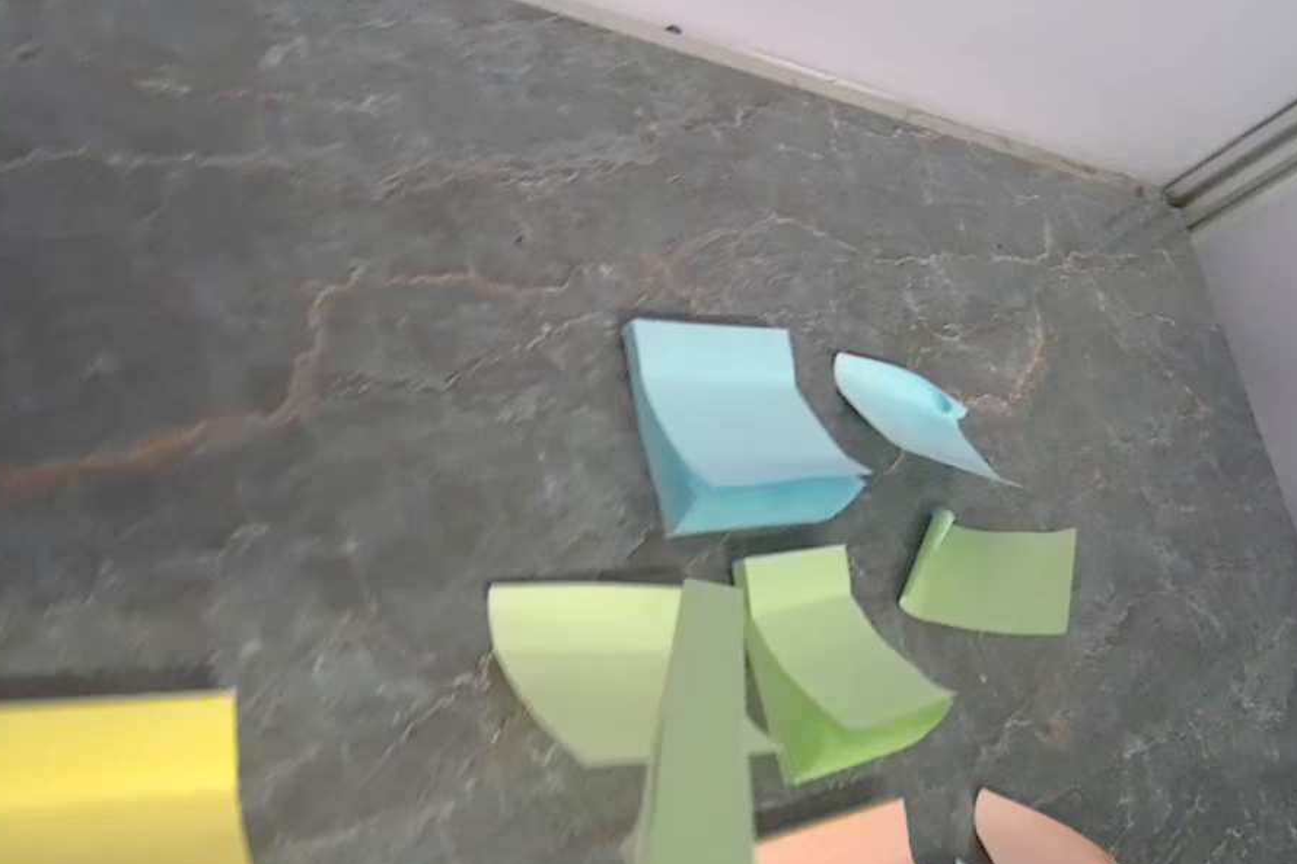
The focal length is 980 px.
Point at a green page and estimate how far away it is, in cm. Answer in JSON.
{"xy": [988, 577], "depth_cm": 40.2}
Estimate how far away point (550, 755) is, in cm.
29.6
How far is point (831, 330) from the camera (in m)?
0.429
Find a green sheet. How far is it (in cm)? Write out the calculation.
Location: (853, 705)
Edges: (807, 549), (875, 758)
Span in pixels = √((875 − 807)² + (758 − 549)²) = 220 px
Real span ≈ 7.7 cm
Distance from the camera = focal length × real span ÷ span in pixels = 980 × 7.7 ÷ 220 = 34.3 cm
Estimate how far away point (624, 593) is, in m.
0.322
